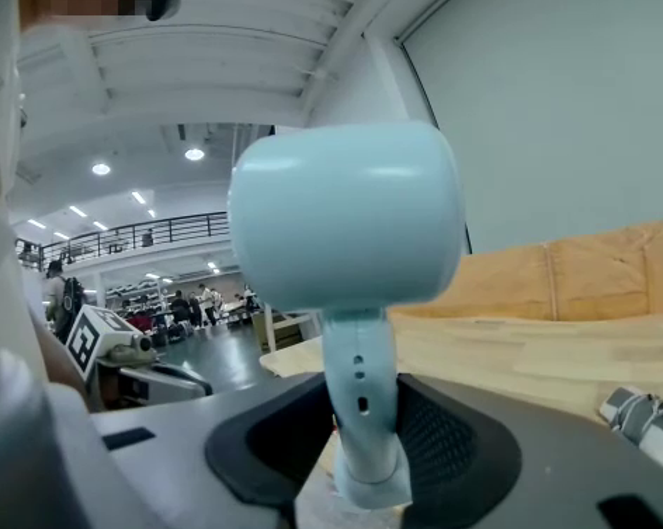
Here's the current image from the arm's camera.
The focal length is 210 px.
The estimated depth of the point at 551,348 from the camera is 33.9cm.
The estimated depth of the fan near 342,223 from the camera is 6.6cm.
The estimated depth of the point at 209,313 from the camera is 501.0cm.
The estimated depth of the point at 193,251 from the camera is 542.9cm.
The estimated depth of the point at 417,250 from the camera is 6.6cm.
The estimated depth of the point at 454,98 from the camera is 88.7cm.
